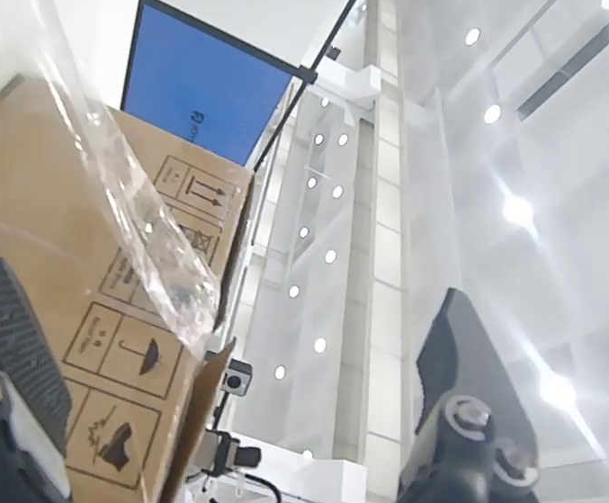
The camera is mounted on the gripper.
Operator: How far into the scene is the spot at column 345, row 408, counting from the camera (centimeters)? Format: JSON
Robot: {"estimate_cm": 587.2}
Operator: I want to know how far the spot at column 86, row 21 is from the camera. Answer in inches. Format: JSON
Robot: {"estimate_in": 12.8}
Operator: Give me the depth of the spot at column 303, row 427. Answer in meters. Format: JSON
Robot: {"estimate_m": 5.775}
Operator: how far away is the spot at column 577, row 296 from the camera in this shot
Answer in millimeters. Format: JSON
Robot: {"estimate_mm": 4637}
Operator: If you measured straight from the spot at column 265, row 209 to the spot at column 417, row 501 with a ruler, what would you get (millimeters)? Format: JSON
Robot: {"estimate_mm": 7435}
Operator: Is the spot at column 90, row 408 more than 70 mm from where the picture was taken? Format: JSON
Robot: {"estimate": true}
